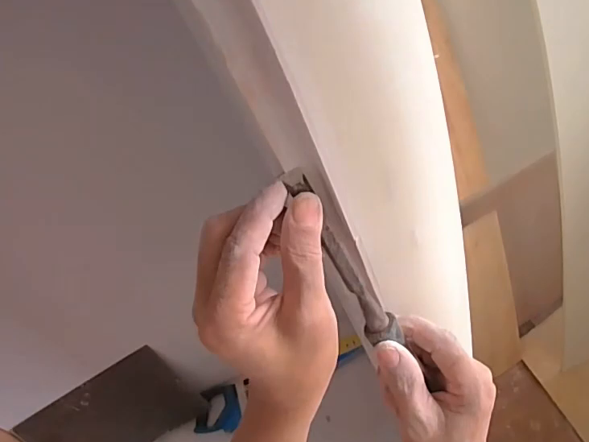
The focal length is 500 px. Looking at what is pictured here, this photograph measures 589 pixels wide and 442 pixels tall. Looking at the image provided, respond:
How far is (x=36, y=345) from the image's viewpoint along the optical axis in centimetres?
122.6

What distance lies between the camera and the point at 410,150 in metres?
0.306

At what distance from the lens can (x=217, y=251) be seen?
287 mm

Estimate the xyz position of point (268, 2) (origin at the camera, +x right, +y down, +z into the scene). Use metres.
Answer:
(-0.010, -0.095, 0.200)

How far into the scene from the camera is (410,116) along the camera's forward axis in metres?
0.293

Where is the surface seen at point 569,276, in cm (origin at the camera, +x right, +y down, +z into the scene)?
(75.6, 13.1, 120.5)

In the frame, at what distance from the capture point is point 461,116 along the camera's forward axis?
40.22 inches

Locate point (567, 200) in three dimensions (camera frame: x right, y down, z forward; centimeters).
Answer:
(64.0, -6.7, 104.2)

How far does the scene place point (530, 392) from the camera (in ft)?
4.939

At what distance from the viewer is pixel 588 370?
1446 mm

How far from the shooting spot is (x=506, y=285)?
1.341 meters

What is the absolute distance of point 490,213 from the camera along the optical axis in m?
1.203
